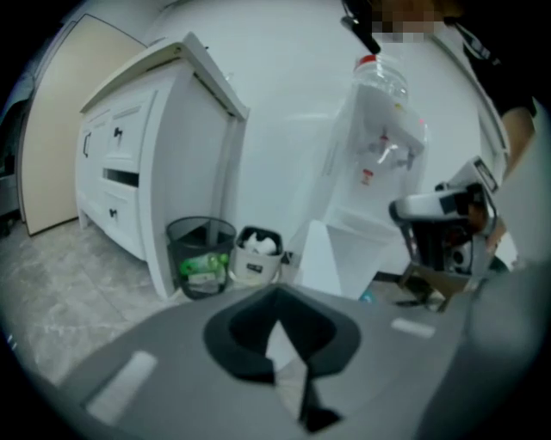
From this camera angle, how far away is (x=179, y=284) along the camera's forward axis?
1.330 feet

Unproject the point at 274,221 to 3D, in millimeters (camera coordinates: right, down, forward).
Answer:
(-13, 7, 706)

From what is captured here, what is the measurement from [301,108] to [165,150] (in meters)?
0.628

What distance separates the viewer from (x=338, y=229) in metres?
0.362

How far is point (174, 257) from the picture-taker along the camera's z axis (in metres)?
0.348

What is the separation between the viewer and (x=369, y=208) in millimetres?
346

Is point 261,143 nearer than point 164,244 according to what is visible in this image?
No

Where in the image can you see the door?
(320, 257)

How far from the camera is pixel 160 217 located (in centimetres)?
29.2

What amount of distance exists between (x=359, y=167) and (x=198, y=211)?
63.9cm

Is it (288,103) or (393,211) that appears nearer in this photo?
(393,211)

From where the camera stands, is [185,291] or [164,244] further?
[185,291]

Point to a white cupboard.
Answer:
(129,163)

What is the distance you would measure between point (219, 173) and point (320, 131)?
0.550 meters

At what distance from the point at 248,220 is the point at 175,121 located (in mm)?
555

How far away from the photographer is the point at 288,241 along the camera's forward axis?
732 mm

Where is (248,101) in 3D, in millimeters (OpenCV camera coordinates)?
(-149, -625, 534)

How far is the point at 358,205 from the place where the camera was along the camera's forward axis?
0.348 meters

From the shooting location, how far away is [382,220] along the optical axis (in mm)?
350
